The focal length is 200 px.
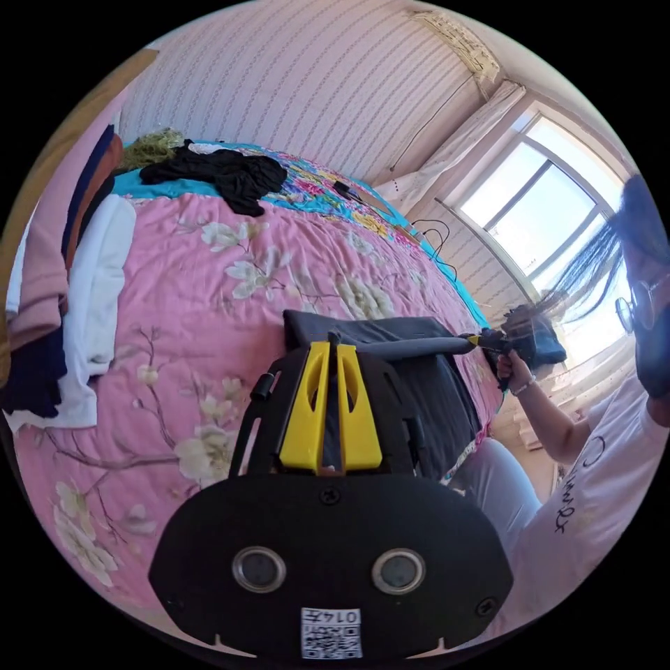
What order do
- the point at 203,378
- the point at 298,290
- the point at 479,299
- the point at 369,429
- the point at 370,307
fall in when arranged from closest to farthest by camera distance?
the point at 369,429 < the point at 203,378 < the point at 298,290 < the point at 370,307 < the point at 479,299

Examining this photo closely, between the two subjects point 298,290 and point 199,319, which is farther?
point 298,290

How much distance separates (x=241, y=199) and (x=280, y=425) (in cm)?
62.0

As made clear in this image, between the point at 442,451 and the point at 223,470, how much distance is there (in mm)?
387

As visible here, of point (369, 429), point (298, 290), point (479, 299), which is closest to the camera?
point (369, 429)

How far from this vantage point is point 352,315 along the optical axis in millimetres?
428

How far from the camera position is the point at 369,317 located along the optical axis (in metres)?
0.45

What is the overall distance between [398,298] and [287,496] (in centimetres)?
57.2

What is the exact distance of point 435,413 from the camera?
373 mm

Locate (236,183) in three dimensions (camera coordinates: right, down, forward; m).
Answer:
(-0.329, -0.507, 0.458)

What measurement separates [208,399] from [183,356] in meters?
0.07

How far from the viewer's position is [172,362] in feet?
0.63

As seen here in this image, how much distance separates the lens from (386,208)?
1288 millimetres

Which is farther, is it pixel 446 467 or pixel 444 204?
pixel 444 204

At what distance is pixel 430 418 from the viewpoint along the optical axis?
359mm

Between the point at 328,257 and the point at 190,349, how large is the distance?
38.7 cm

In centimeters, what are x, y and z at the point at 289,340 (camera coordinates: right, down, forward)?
(-7.8, -0.2, 30.5)

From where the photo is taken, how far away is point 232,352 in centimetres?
24.7

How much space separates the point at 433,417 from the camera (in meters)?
0.36

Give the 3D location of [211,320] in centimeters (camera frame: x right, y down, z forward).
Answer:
(-18.7, -3.1, 25.3)

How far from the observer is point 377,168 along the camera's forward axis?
1438 mm

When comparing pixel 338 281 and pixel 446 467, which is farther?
pixel 338 281

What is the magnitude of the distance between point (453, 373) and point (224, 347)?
1.761 feet
